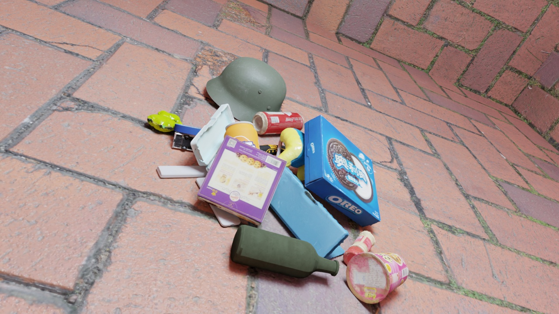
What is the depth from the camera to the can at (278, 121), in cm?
121.8
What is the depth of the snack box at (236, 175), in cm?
84.0
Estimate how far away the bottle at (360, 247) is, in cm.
88.9
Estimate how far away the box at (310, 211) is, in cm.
90.6
